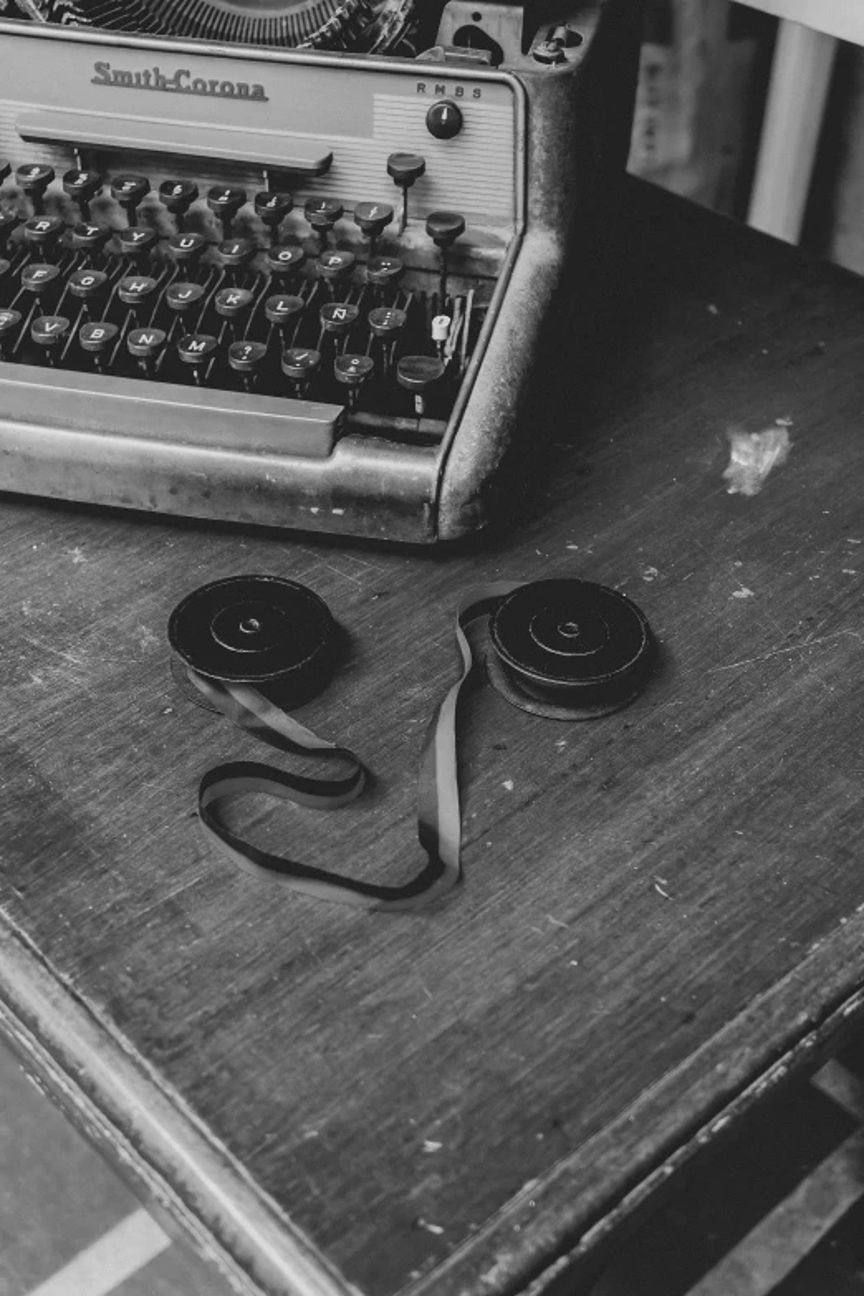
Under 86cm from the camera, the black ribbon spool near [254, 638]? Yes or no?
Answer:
yes
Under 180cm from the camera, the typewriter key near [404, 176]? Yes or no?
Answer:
yes
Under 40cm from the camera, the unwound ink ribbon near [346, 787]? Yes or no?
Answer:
no
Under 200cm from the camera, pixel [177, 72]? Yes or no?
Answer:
yes
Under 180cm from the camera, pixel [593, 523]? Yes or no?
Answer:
yes
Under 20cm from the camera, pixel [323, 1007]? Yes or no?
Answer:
no
